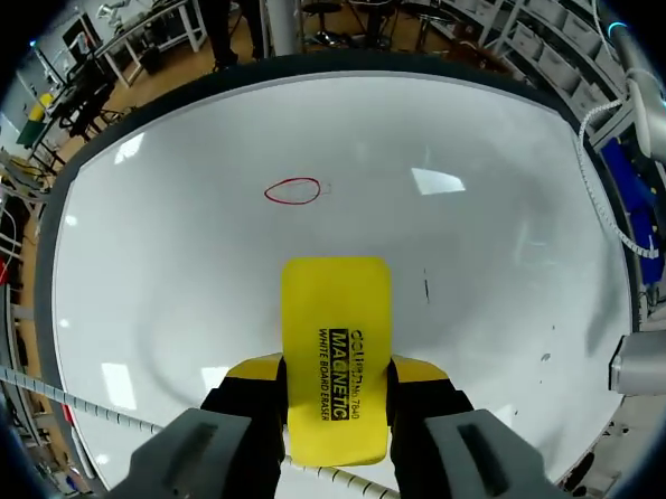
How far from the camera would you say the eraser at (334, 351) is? around 0.093 m
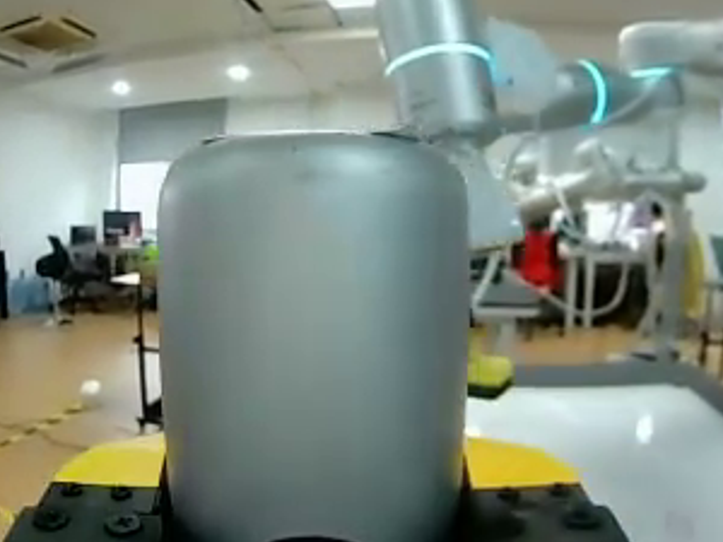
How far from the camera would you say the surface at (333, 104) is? around 5.095 m
